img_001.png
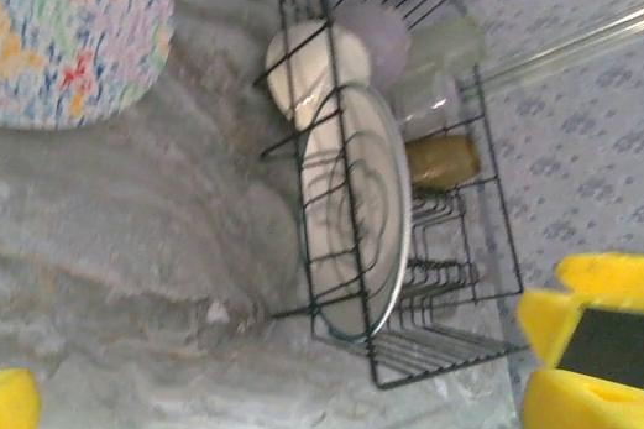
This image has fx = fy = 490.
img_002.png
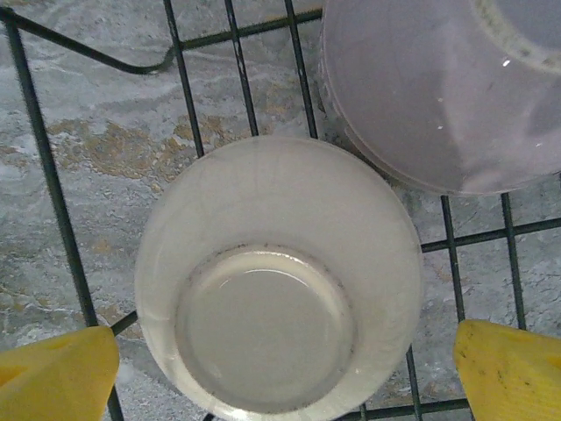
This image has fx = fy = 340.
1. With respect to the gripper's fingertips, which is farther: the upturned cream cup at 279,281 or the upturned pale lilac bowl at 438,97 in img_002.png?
upturned pale lilac bowl
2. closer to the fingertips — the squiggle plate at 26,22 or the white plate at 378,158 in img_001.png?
white plate
